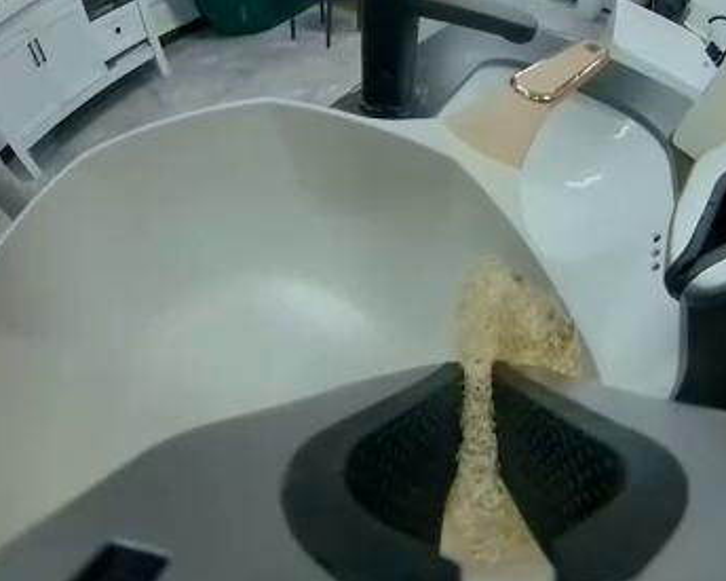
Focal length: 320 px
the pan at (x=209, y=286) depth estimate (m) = 0.23
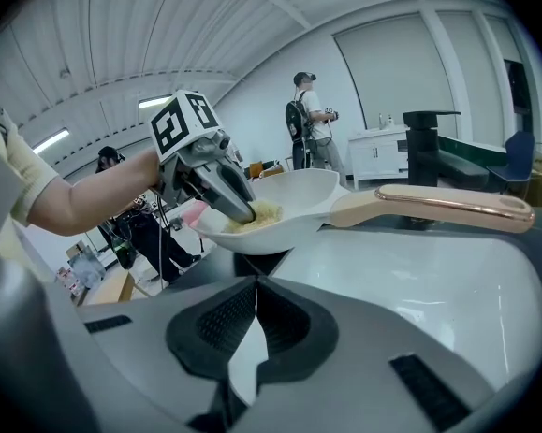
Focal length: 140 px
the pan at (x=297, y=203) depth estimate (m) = 0.40
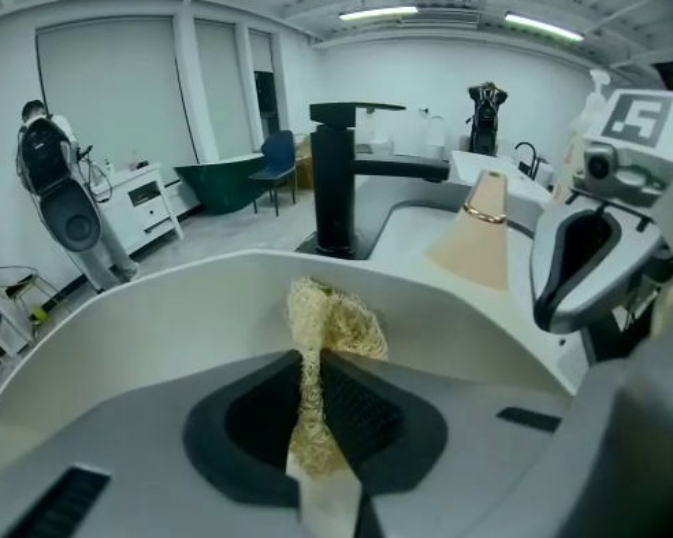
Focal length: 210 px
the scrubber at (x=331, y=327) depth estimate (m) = 0.11
